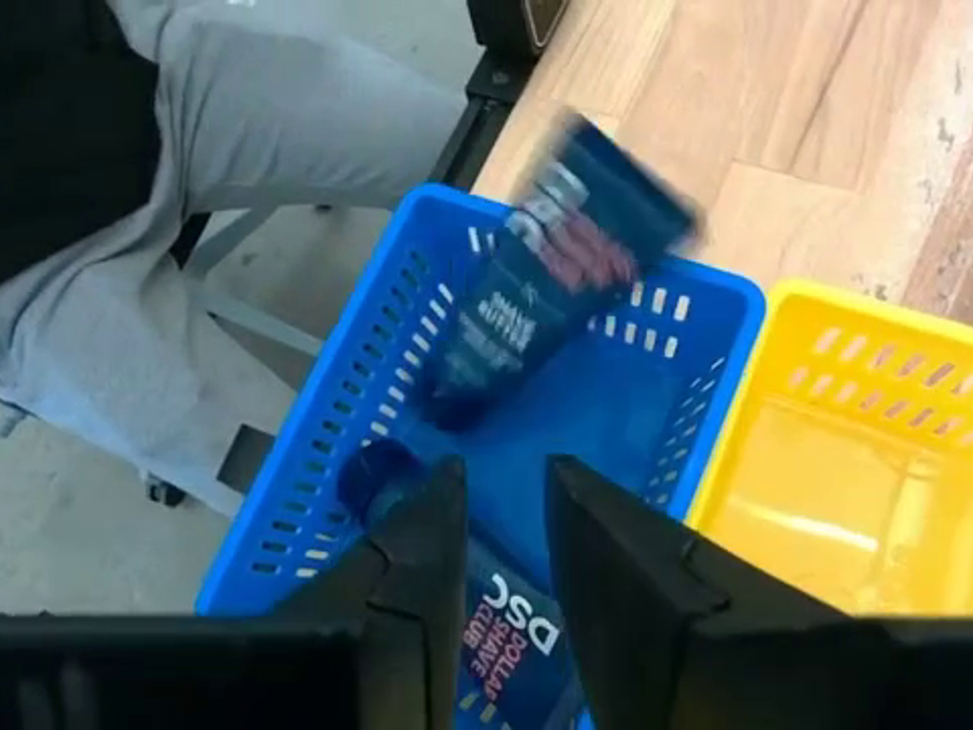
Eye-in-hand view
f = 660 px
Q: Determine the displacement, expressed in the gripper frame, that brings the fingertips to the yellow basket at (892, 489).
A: right: 13.1 centimetres, down: 5.1 centimetres and forward: 8.2 centimetres
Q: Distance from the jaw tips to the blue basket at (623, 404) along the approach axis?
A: 11.7 centimetres
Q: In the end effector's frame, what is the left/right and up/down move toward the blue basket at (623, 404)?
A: right: 5.4 centimetres and down: 3.7 centimetres
